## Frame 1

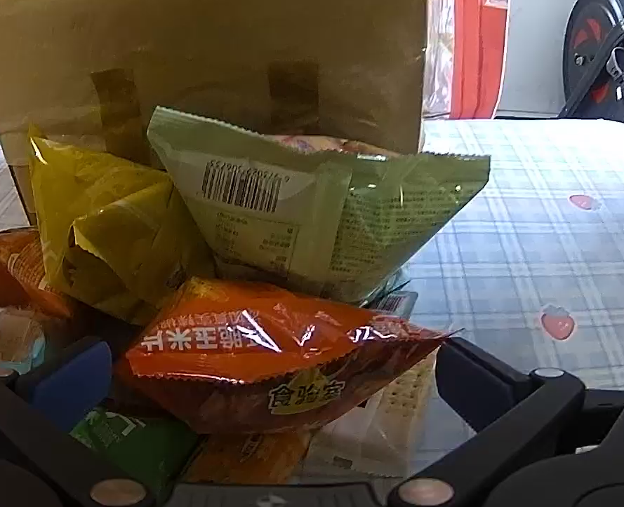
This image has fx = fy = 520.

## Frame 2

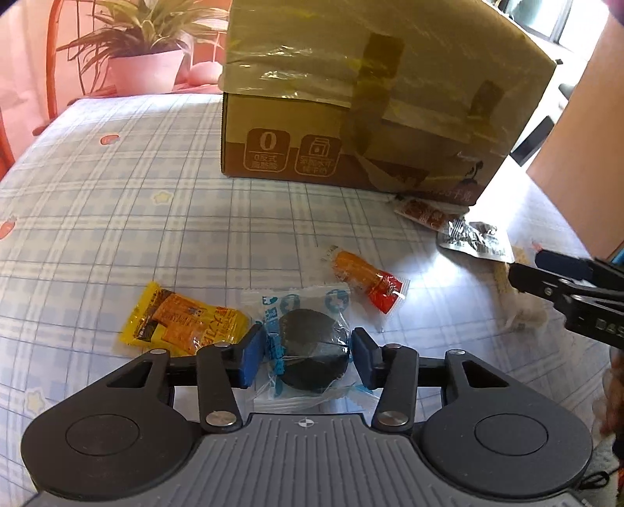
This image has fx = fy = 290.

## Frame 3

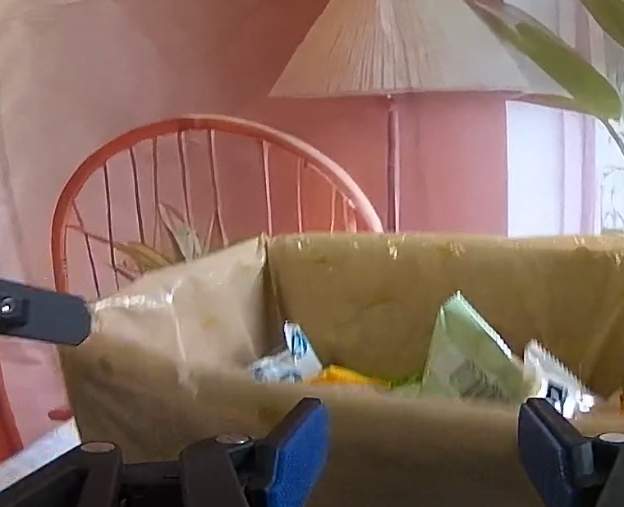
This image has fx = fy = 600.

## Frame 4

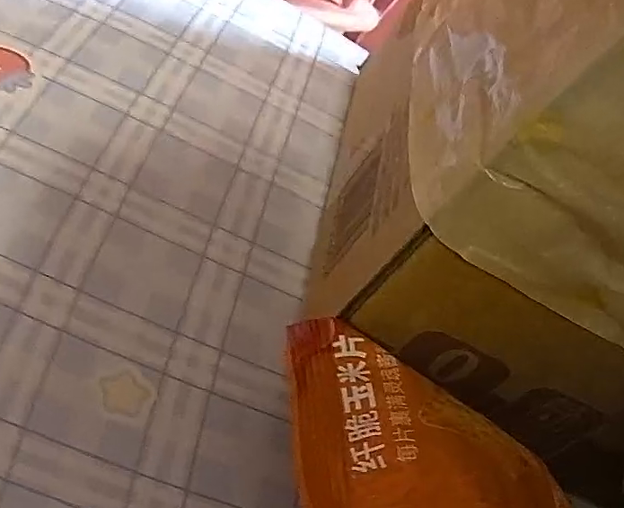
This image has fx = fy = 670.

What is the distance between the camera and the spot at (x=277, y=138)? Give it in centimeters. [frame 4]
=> Depth: 27.8 cm.
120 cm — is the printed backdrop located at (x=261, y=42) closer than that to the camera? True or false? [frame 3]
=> true
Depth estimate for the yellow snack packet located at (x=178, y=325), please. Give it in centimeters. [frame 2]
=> About 14.7 cm from the camera.
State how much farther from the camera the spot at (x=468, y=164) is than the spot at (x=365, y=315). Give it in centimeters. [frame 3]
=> 15.0 cm, approximately.
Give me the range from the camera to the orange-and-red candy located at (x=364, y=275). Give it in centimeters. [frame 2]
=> Approximately 19.5 cm.
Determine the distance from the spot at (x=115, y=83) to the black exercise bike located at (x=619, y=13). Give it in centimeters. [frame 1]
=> That's roughly 132.5 cm.
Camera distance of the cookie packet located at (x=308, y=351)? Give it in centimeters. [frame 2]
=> I'd say 12.5 cm.
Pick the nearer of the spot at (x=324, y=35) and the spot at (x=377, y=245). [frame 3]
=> Going with the spot at (x=377, y=245).
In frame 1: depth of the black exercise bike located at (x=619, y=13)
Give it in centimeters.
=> It's about 109.5 cm away.
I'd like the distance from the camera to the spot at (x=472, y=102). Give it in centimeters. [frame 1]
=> It's 79.7 cm away.
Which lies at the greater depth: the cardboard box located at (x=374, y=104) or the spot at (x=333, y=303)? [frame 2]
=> The cardboard box located at (x=374, y=104), by depth.
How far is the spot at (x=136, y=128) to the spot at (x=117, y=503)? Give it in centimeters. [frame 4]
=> 14.1 cm
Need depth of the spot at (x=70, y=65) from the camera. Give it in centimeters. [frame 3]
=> Estimated at 62.6 cm.
